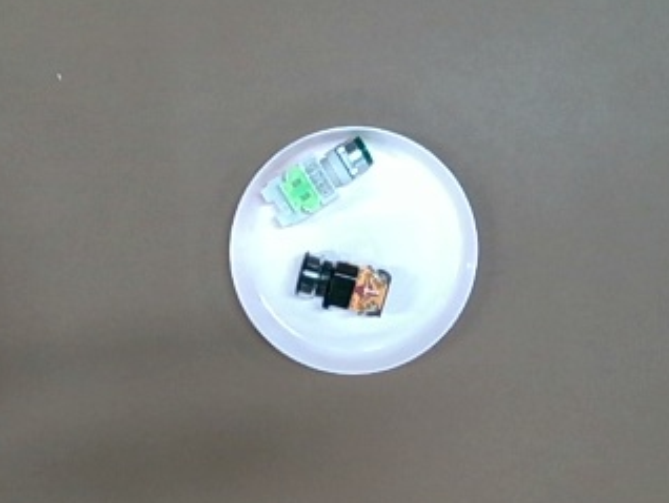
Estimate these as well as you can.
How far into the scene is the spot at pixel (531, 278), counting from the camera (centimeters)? Somewhere near 62.4 centimeters.
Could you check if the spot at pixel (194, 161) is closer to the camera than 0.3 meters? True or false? False
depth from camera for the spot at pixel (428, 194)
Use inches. 24.3 inches or so.
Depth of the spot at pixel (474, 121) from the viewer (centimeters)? Roughly 61.8 centimeters from the viewpoint.
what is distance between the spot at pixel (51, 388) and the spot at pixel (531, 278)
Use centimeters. Roughly 38.8 centimeters.
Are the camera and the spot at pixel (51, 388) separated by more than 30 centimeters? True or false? True
